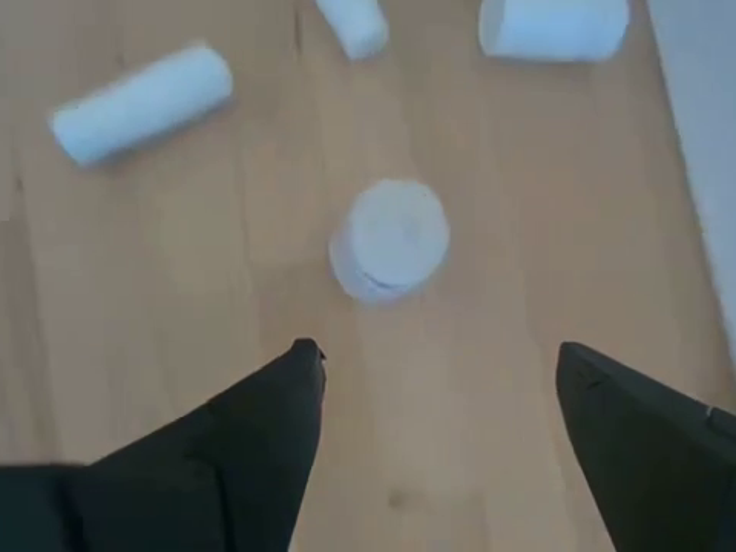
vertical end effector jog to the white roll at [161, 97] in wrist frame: 5.2 cm up
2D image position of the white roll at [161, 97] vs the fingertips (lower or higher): higher
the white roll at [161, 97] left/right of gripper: left
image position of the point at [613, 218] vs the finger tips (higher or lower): higher
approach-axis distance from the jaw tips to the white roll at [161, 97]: 14.1 cm
